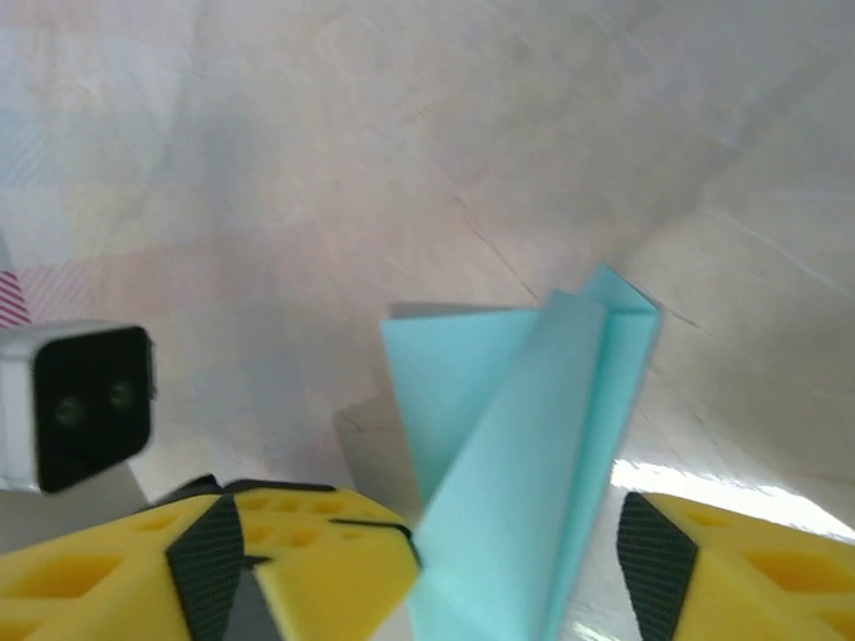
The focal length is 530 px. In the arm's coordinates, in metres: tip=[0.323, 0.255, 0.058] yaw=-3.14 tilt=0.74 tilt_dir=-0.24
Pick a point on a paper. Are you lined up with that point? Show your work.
Paper: pixel (515, 399)
Where the gripper would land if it went straight down: (536, 441)
Gap right in the picture ≈ -0.007 m
Gap up in the picture ≈ 0.009 m
Picture right, in the arm's axes = (cos(yaw), sin(yaw)) = (cos(-3.14), sin(-3.14)) = (-1.000, -0.002)
Picture up, in the arm's axes = (-sin(yaw), cos(yaw)) = (0.002, -1.000)
Move = gap right × picture right + gap up × picture up = -0.007 × (-1.000, -0.002) + 0.009 × (0.002, -1.000) = (0.007, -0.009) m
Target = tip + move = (0.323, 0.255) + (0.007, -0.009) = (0.330, 0.246) m
Length of the move = √(0.007² + (-0.009)²) = 0.011 m
Lined up (within 0.02 m)? 0.011 < 0.02, so yes
